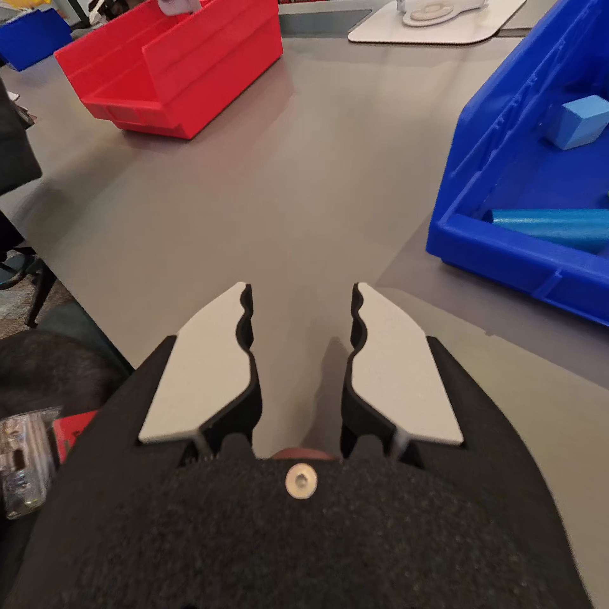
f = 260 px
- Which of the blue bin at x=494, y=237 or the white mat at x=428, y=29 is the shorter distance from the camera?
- The blue bin
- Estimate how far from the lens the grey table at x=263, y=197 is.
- Approximately 27.8 cm
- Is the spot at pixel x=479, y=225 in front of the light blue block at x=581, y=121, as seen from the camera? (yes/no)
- Yes
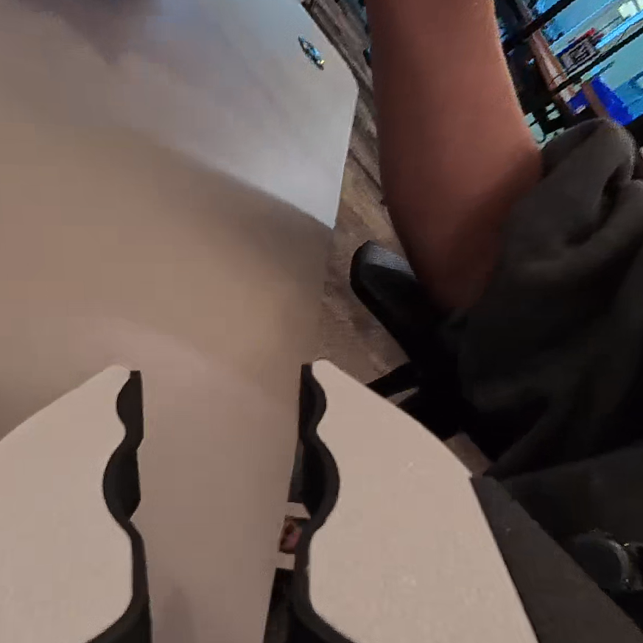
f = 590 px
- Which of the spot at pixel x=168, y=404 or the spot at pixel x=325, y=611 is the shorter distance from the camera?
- The spot at pixel x=325, y=611
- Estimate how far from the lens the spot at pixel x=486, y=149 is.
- Approximately 36.9 cm
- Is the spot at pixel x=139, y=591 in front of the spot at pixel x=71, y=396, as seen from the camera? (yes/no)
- Yes
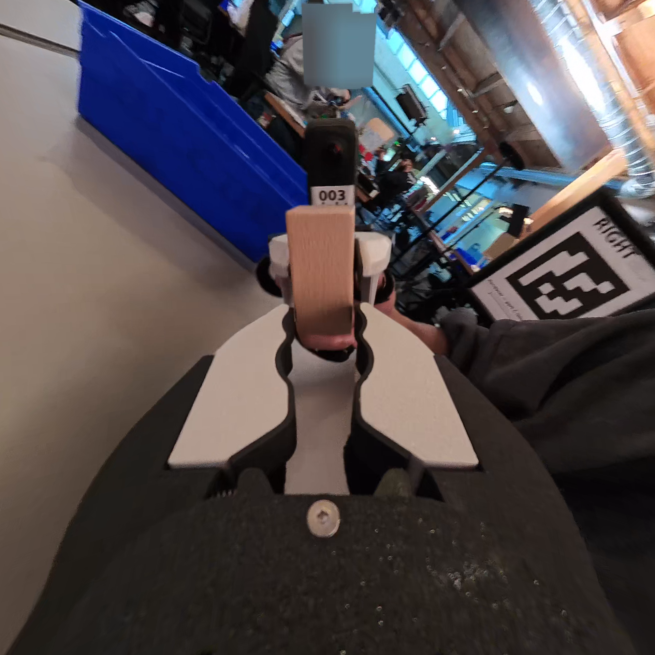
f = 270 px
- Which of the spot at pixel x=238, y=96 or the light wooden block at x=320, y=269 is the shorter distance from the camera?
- The light wooden block at x=320, y=269
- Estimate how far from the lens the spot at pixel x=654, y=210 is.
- Approximately 340.7 cm
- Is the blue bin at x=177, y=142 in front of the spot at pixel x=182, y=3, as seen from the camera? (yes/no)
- Yes
